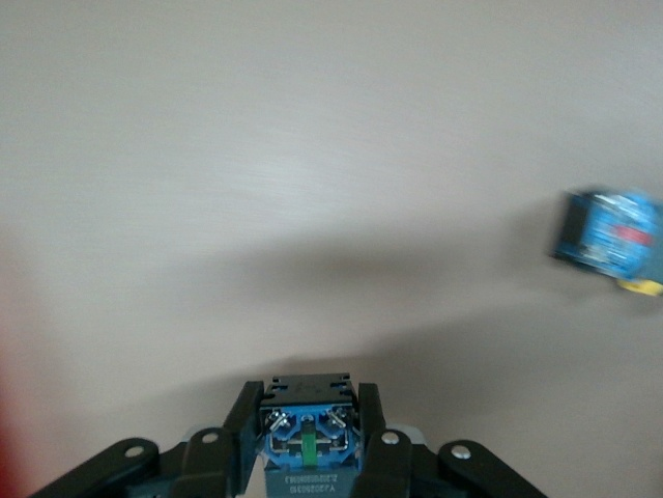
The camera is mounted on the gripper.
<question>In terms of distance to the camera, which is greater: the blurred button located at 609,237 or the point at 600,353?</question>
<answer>The point at 600,353</answer>
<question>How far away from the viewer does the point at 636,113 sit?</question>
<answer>~18.7 cm</answer>
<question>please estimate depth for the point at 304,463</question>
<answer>~13.5 cm</answer>
